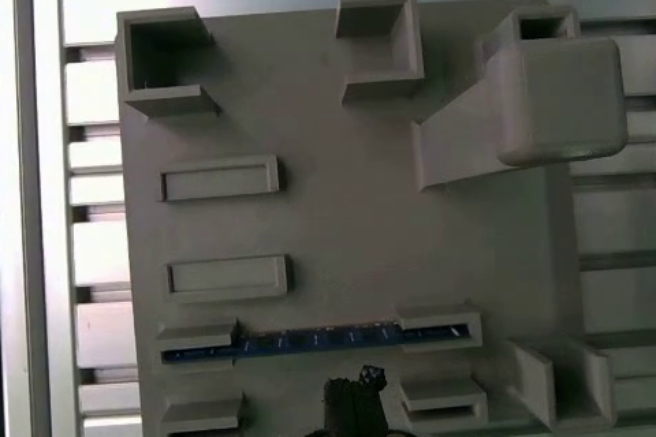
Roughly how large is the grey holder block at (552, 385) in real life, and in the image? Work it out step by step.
True size ≈ 4.5 cm
Edges: (510, 387), (612, 384)
Size in the image = √((612 - 510)² + (387 - 384)²) = 102 px
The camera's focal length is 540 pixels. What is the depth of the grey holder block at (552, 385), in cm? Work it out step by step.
Depth = focal length · true size / size in the image = 540 · 4.5 / 102 = 23.8 cm
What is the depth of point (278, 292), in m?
0.25
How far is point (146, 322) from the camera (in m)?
0.26
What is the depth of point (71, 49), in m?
0.27
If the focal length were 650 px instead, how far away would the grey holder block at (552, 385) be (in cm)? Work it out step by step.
Depth = focal length · true size / size in the image = 650 · 4.5 / 102 = 28.7 cm
